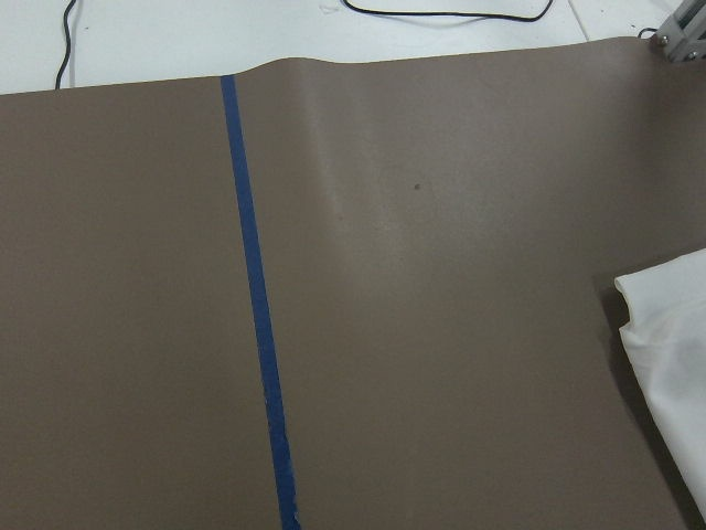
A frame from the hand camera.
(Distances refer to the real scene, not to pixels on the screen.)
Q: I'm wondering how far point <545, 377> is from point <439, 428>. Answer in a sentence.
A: Going straight from point <439, 428> to point <545, 377> covers 7.8 centimeters.
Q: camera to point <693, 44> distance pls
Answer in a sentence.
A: The camera's distance to point <693, 44> comes out to 41.3 centimeters.
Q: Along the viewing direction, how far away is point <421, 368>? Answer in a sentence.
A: The depth of point <421, 368> is 31.9 centimeters.
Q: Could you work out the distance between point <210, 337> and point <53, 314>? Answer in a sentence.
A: The segment joining point <210, 337> and point <53, 314> has a length of 9.5 centimeters.
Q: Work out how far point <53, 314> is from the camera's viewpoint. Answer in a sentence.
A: From where the picture was taken, point <53, 314> is about 31.0 centimeters away.
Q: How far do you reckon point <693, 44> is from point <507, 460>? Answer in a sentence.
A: As the crow flies, point <693, 44> to point <507, 460> is 36.5 centimeters.
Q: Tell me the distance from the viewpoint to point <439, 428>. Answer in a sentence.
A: Measured from the camera, point <439, 428> is 30.6 centimeters away.
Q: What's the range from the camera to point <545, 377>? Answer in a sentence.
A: The camera sees point <545, 377> at a depth of 32.5 centimeters.
